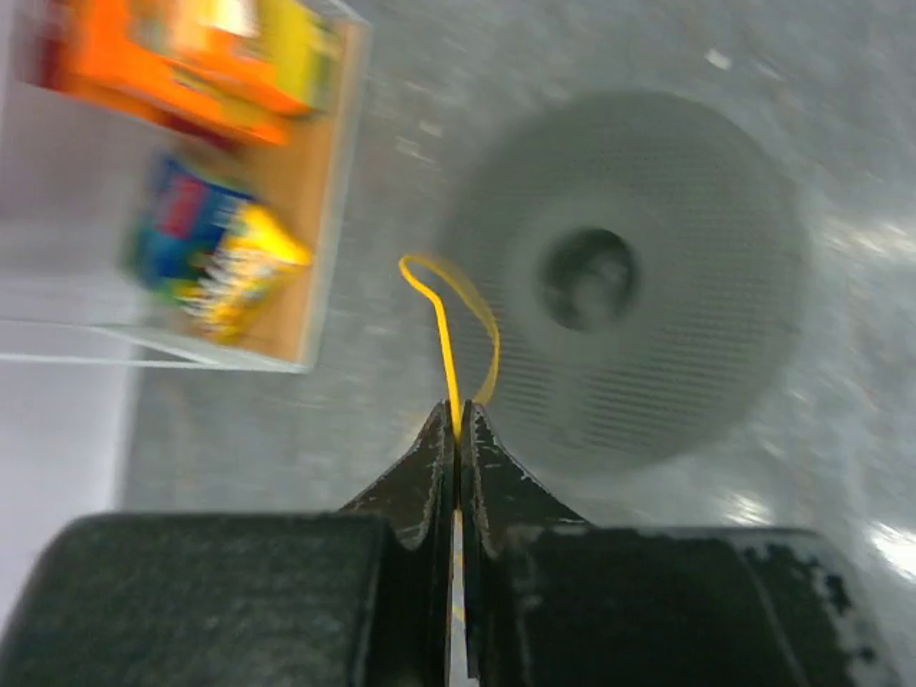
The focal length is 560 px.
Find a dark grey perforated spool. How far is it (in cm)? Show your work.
Location: (637, 357)
Edge pixels: (584, 101), (684, 449)
Size in pixels = √((684 − 584)² + (449 − 101)²) = 362 px
Physical size ≈ 18.7 cm
Depth = focal length × physical size / size in pixels = 560 × 18.7 / 362 = 28.9 cm
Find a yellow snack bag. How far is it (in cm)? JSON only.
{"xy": [255, 256], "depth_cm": 46.5}
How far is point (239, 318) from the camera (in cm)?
49.7
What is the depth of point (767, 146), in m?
0.31
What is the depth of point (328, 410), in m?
0.47
